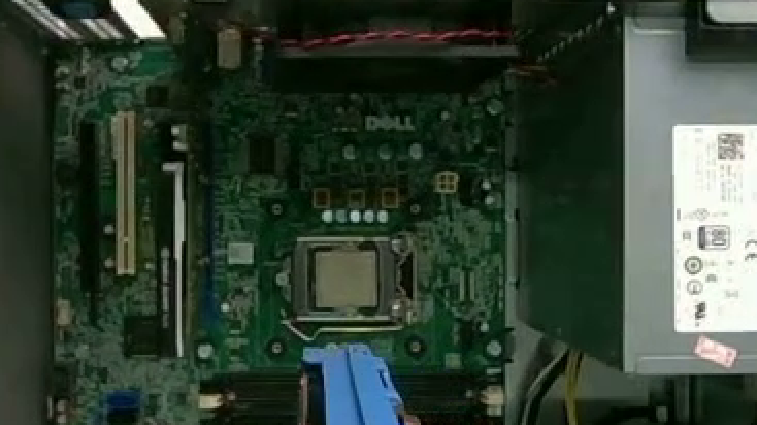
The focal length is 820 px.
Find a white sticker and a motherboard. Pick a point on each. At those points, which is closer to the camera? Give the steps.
White sticker: at (729, 168), depth ≈ 30.4 cm
Motherboard: at (246, 223), depth ≈ 44.1 cm
Comparison: 30.4 < 44.1
Closer: white sticker
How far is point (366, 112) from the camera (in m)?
0.44
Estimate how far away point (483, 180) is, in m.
0.44
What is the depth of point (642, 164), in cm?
30.4
